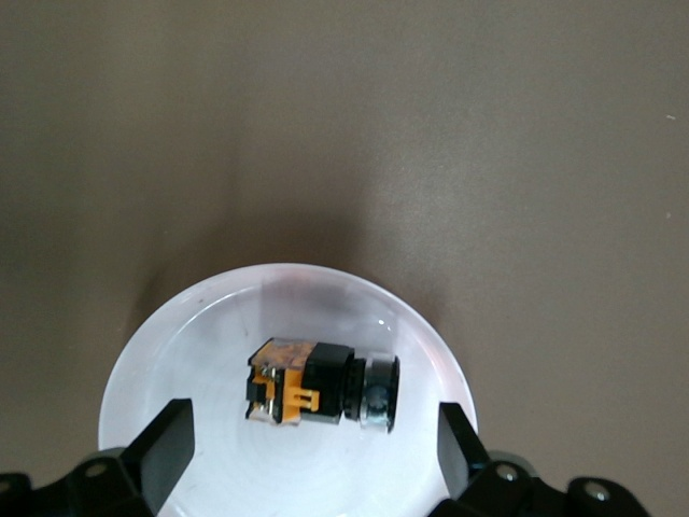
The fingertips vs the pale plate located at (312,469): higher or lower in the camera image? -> In the camera image, the fingertips appear higher than the pale plate located at (312,469).
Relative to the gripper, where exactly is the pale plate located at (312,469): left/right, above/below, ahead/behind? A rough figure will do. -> In gripper coordinates, the offset from the fingertips to the pale plate is 0 inches to the left, 2 inches down and 2 inches forward.
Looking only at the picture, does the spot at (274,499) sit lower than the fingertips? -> Yes.
